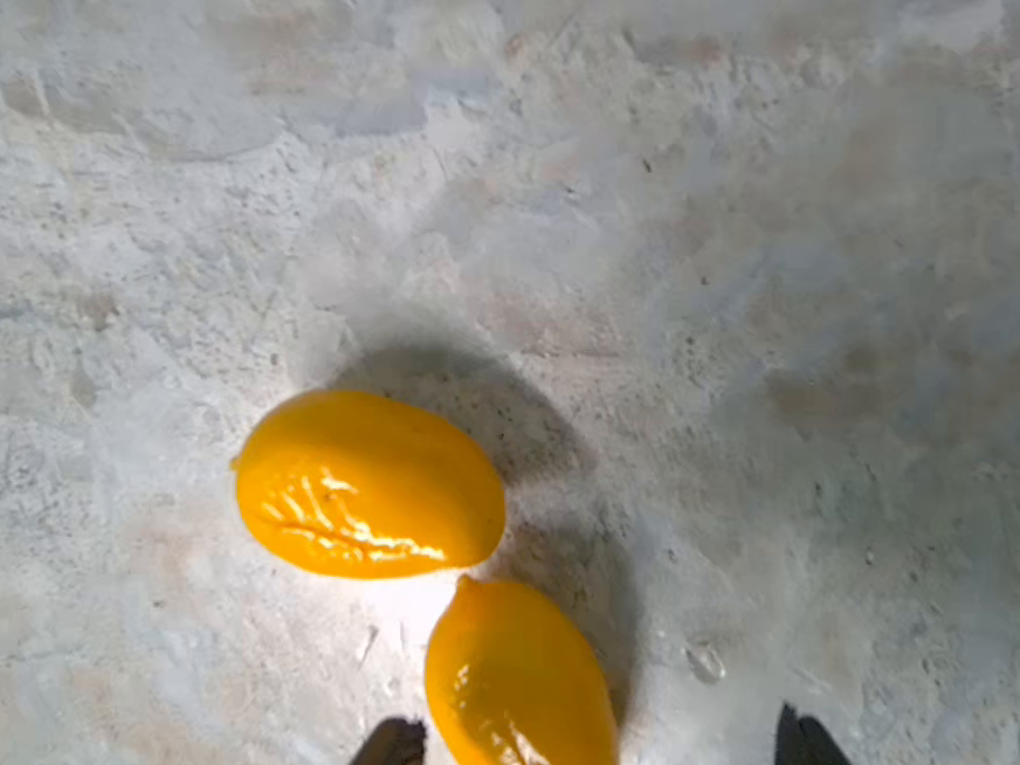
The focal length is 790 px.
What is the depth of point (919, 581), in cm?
11.8
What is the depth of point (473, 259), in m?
0.122
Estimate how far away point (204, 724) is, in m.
0.138
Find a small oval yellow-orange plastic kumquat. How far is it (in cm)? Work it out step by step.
Pixel: (517, 684)
Edge pixels: (454, 756), (596, 659)
Apparent size = sqrt((596 - 454)^2 + (756 - 659)^2) = 172 px
True size: about 2.3 cm
Depth = focal length * true size / apparent size = 790 * 2.3 / 172 = 10.6 cm
